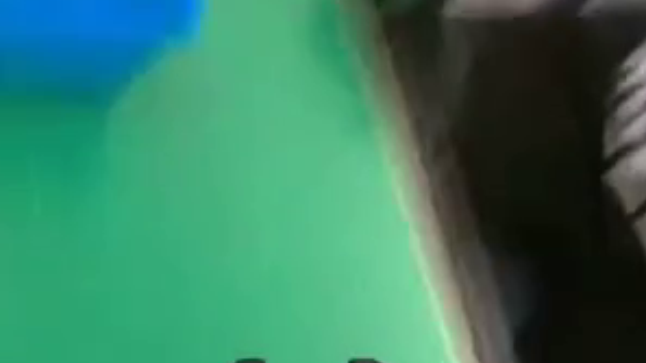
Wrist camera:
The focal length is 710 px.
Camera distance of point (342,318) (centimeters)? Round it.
Around 27 cm
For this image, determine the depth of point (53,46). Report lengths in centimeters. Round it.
Around 22 cm
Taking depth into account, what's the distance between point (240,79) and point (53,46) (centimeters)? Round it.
Around 9 cm
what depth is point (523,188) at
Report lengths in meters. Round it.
Around 0.37 m
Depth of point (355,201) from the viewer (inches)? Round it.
Around 12 in
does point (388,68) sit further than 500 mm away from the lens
No
